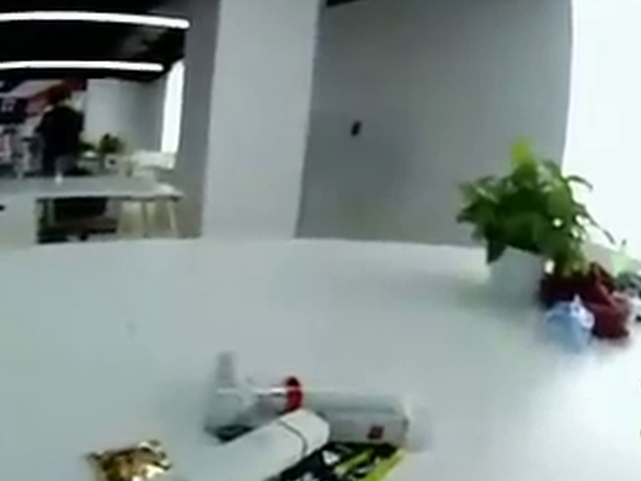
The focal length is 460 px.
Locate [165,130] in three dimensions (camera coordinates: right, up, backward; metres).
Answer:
(-1.961, 1.518, -5.768)

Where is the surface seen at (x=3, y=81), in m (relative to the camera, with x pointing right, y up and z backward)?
(-3.826, 2.283, -4.680)

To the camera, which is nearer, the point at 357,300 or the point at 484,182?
the point at 357,300

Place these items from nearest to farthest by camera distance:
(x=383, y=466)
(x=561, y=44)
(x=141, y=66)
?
(x=383, y=466)
(x=561, y=44)
(x=141, y=66)

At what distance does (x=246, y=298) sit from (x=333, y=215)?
2951 mm

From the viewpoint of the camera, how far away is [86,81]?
17.477 feet

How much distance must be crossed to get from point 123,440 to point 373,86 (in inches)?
132.43

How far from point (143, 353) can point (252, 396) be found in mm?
188

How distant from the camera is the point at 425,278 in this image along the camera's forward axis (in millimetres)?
1141

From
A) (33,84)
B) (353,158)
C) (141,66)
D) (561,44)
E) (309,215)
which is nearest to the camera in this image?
(561,44)

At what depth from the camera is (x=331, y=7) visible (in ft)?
12.379

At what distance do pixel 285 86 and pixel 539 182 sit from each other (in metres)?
2.229

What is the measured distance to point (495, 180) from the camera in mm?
1092

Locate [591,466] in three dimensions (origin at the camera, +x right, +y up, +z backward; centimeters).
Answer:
(32.1, -22.4, -41.1)

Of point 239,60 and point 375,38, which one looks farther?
point 375,38

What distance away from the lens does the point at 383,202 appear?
329.3 cm

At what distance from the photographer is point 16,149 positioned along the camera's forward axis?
412.8 cm

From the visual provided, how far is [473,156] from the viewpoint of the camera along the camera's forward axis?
106.13 inches

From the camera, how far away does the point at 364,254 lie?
1.322m

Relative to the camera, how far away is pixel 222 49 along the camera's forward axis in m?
2.669

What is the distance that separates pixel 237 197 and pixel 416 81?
1.476 meters

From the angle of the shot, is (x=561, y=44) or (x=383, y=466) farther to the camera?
(x=561, y=44)

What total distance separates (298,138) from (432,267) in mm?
2003
